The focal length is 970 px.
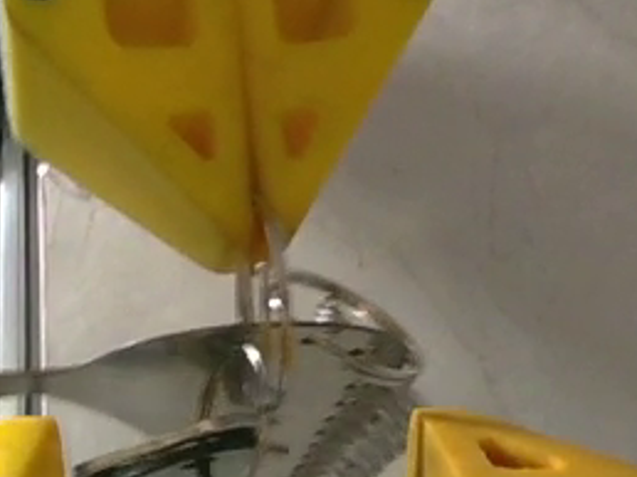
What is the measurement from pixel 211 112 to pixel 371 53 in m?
0.020

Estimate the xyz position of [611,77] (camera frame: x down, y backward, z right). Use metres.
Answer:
(-0.090, -0.550, 0.162)

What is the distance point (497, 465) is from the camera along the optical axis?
0.083 metres

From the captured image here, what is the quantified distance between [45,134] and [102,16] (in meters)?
0.019

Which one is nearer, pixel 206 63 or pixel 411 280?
pixel 206 63

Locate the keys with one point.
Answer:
(309, 465)

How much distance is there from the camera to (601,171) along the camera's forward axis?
1.723 feet

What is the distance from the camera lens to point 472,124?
0.519 meters

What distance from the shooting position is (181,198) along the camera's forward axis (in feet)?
0.349

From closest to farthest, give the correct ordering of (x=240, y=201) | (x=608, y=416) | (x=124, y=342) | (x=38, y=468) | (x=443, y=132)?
(x=38, y=468)
(x=240, y=201)
(x=124, y=342)
(x=608, y=416)
(x=443, y=132)

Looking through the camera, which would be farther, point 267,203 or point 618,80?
point 618,80

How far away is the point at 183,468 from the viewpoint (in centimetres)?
12.0

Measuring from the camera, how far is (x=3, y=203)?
0.443 meters

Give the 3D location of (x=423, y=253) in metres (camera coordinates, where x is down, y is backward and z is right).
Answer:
(0.006, -0.484, 0.050)

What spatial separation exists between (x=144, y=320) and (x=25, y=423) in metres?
0.355

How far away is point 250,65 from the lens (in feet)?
0.347

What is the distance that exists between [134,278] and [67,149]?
339 millimetres

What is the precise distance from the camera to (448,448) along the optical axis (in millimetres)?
85
